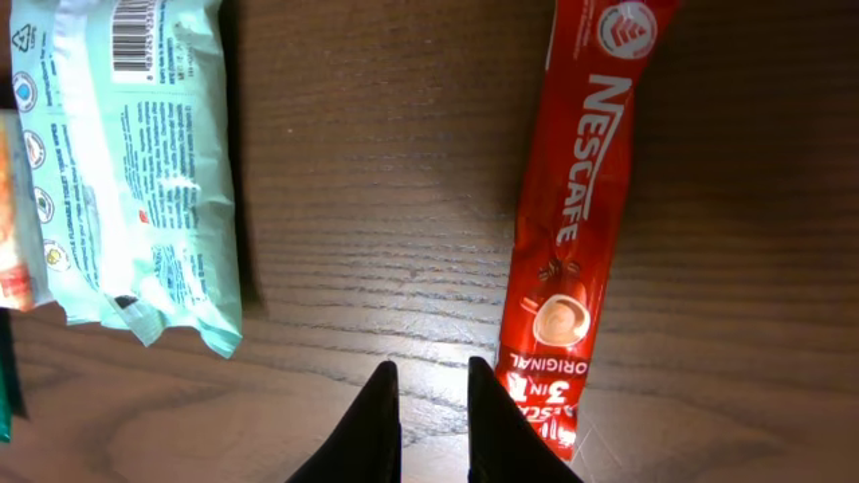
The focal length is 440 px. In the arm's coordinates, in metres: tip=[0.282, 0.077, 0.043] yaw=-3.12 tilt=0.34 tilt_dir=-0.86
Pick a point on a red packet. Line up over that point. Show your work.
Red packet: at (610, 31)
Where the gripper would land: (462, 313)
Gap right in the image ≈ 0.038 m
Gap up in the image ≈ 0.082 m
Image right, in the arm's axes = (cos(yaw), sin(yaw)) = (cos(-3.12), sin(-3.12)) = (-1.000, -0.022)
Image up, in the arm's axes = (-sin(yaw), cos(yaw)) = (0.022, -1.000)
Move = gap right * image right + gap up * image up = 0.038 * (-1.000, -0.022) + 0.082 * (0.022, -1.000) = (-0.036, -0.083) m
New position = tip + move = (0.282, 0.077) + (-0.036, -0.083) = (0.246, -0.006) m
Distance to move = sqrt((-0.036)^2 + (-0.083)^2) = 0.090 m
Lined up before moving (within 0.02 m)? 0.090 >= 0.02, so no
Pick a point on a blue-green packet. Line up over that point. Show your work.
Blue-green packet: at (117, 59)
Where the gripper would land: (462, 313)
Gap right in the image ≈ -0.106 m
Gap up in the image ≈ 0.082 m
Image right, in the arm's axes = (cos(yaw), sin(yaw)) = (cos(-3.12), sin(-3.12)) = (-1.000, -0.022)
Image up, in the arm's axes = (-sin(yaw), cos(yaw)) = (0.022, -1.000)
Move = gap right * image right + gap up * image up = -0.106 * (-1.000, -0.022) + 0.082 * (0.022, -1.000) = (0.108, -0.080) m
New position = tip + move = (0.282, 0.077) + (0.108, -0.080) = (0.390, -0.003) m
Distance to move = sqrt(0.108^2 + (-0.080)^2) = 0.134 m
Lined up before moving (within 0.02 m)? 0.134 >= 0.02, so no
